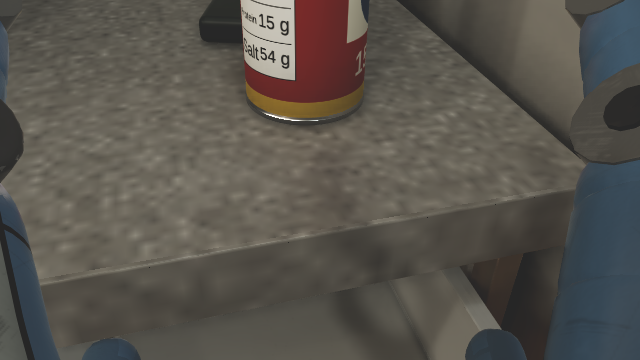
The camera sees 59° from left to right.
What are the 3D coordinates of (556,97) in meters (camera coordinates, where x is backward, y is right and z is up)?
(-0.328, 0.137, 0.048)

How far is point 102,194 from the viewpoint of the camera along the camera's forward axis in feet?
0.89

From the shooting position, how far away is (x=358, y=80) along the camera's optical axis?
0.33 meters

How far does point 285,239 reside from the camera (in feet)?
0.81

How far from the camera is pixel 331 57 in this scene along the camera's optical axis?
303 millimetres

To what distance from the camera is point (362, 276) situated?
0.898 ft

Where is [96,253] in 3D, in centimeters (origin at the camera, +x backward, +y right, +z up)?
(-23.8, -9.4, -3.1)

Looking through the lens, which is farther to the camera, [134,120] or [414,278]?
[414,278]

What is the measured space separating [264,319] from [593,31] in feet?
1.16

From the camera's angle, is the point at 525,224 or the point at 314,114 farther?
the point at 314,114

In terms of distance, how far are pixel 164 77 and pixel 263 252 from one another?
0.18 m

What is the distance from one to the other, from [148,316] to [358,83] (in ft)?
0.56

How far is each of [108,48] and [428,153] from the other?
0.813 feet

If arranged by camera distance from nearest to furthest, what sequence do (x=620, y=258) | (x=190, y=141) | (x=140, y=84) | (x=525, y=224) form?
(x=620, y=258) < (x=525, y=224) < (x=190, y=141) < (x=140, y=84)

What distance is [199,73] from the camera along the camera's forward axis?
377 mm

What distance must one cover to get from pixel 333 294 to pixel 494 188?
0.591 feet

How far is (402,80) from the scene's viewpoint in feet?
1.22

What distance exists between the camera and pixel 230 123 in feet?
1.07

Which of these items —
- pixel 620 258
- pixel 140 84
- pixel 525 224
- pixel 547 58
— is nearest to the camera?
pixel 620 258

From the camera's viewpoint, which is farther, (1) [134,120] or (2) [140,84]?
(2) [140,84]

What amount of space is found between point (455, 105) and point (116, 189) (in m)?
0.20

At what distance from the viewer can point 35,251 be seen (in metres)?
0.24

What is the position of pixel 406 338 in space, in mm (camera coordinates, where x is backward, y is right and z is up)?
(-389, 60, -109)
